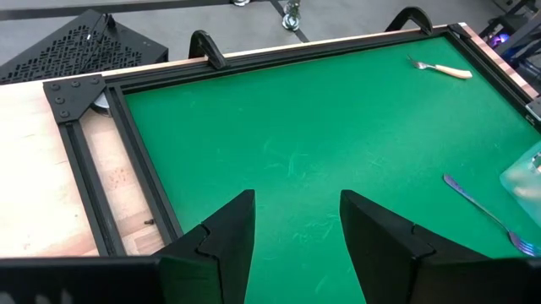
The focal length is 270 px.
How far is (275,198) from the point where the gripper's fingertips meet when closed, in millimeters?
252

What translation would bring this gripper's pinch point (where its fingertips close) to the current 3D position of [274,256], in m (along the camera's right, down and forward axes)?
(-0.009, 0.101, 0.212)

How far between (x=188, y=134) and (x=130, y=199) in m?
0.11

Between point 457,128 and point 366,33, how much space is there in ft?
6.43

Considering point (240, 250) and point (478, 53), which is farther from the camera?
point (478, 53)

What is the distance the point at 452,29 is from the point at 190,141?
814mm

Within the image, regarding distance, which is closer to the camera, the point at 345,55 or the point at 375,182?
the point at 375,182

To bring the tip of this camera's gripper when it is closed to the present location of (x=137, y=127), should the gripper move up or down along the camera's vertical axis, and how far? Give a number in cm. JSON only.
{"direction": "up", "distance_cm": 5.4}

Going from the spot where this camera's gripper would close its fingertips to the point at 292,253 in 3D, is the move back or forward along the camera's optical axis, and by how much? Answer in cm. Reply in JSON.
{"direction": "forward", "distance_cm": 22.0}

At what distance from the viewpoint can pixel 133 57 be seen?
0.73 m

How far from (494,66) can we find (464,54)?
0.08 m

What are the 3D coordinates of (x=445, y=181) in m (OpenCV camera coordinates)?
(0.299, 0.046, 0.473)

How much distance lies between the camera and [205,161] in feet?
1.16

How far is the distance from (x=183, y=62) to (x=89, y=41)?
47.7cm

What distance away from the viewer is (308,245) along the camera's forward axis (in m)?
0.34

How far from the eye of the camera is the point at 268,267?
313mm

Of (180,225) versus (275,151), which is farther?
(275,151)

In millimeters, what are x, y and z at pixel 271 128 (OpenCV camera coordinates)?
(-2, -39, 411)

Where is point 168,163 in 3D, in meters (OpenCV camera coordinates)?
(-0.129, 0.011, 0.337)

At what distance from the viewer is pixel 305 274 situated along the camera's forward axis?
322 millimetres

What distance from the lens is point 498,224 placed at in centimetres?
46.2

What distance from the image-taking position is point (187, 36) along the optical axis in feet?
5.29

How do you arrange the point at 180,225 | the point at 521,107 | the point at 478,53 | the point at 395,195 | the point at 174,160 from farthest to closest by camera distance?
1. the point at 478,53
2. the point at 521,107
3. the point at 395,195
4. the point at 174,160
5. the point at 180,225

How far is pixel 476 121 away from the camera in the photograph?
1.959 feet

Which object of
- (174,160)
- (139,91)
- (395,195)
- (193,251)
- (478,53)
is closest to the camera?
(193,251)

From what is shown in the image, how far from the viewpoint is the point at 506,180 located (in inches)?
19.83

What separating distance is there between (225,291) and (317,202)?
1.049 ft
